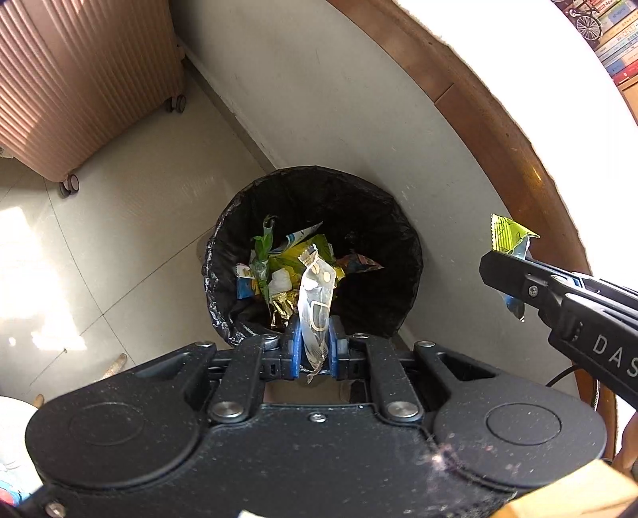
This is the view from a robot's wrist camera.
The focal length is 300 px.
Are the camera and point (428, 479) less than 0.084 m apart? Write 1 for yes and 0 for no. Answer: 1
So how much further back is point (161, 226) than point (361, 128), then? [m] Answer: 0.342 m.
distance from camera to point (457, 35)? [m] Answer: 0.156 m.
